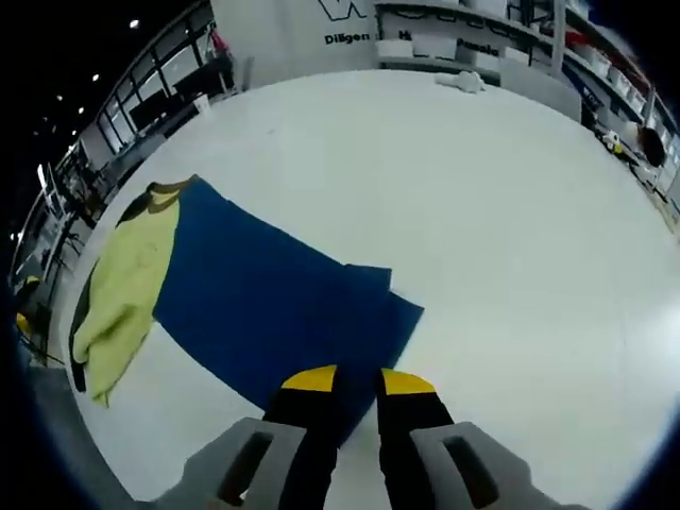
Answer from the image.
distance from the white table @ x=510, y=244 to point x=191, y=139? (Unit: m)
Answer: Approx. 0.707 meters
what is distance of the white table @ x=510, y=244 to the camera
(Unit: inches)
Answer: Approx. 6.0 inches
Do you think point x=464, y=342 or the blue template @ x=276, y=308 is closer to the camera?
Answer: Point x=464, y=342
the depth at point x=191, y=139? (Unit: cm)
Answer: Approx. 41.5 centimeters
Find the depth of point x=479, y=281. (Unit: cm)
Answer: Approx. 14.1 centimeters
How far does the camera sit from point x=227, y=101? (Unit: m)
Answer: Approx. 0.636 meters
